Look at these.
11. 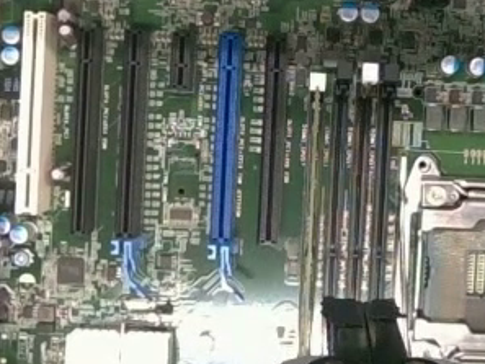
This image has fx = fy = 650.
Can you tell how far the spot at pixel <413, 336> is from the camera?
284 mm
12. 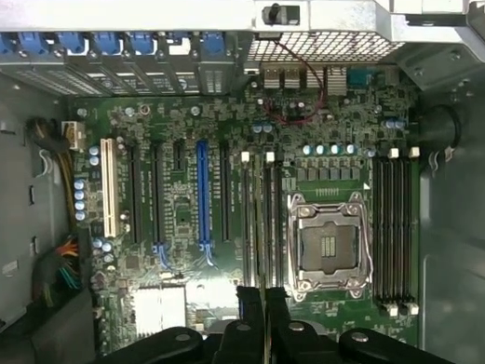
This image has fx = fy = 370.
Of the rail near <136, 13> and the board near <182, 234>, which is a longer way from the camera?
The board
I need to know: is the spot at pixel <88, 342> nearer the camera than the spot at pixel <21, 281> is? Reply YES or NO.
NO
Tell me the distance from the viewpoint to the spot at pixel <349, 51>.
277 mm
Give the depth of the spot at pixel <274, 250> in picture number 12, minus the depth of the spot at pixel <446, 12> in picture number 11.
72 mm
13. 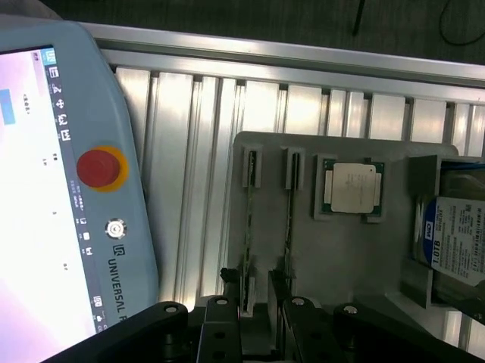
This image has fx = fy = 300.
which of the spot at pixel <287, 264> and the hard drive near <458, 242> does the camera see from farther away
The spot at pixel <287, 264>
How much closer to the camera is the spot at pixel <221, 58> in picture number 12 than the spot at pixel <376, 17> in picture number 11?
42 mm
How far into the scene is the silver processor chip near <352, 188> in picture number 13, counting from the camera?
259 mm
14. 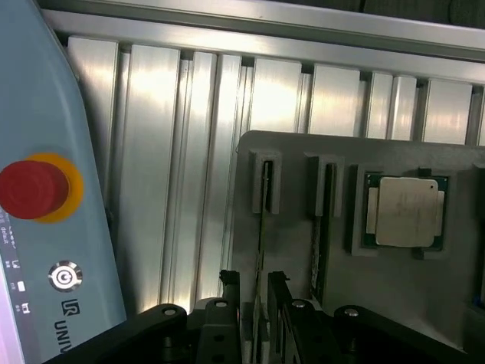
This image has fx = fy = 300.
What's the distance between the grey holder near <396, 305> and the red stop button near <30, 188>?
228 mm
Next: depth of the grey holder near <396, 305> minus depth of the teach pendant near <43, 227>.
39 mm
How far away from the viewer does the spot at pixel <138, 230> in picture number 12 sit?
331 mm
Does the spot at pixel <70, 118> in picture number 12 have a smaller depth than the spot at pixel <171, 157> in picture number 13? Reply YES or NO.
NO
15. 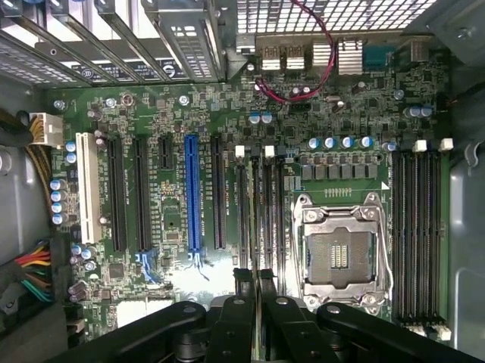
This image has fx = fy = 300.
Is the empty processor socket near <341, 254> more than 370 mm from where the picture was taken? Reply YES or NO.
NO
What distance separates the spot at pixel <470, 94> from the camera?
213 mm
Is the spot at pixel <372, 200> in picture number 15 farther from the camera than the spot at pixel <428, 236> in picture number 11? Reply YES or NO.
NO
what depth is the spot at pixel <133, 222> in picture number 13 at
247 mm
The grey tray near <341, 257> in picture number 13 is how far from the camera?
274 mm
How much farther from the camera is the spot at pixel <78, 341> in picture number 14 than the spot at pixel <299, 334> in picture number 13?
82 mm
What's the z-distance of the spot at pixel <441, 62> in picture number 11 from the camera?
266 mm
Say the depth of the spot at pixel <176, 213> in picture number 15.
243 mm
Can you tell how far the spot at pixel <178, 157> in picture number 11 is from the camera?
293 mm
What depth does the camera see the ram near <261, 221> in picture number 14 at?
172 mm
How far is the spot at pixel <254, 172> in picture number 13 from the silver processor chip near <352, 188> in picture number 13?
87 mm
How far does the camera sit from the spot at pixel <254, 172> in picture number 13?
251 mm
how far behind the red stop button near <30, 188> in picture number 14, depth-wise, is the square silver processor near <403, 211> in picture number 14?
42 mm
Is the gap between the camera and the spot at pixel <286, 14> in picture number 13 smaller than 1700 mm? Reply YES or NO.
YES
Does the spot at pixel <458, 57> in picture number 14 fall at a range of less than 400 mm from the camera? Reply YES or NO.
YES
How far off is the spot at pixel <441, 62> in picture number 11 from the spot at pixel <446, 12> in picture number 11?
25 mm
